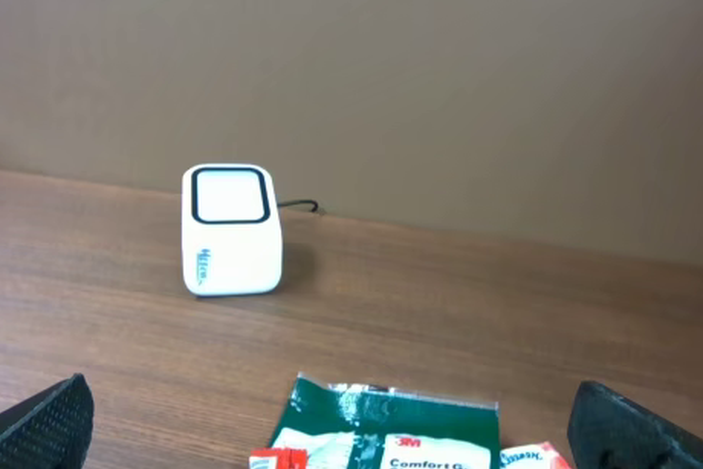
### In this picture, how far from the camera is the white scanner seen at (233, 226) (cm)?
44.6 cm.

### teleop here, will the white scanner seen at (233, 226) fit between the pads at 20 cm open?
Yes.

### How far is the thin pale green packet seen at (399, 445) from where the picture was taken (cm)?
28.7 cm.

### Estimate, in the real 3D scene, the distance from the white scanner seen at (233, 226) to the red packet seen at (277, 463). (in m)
0.223 m.

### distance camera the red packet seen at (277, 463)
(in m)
0.276 m.

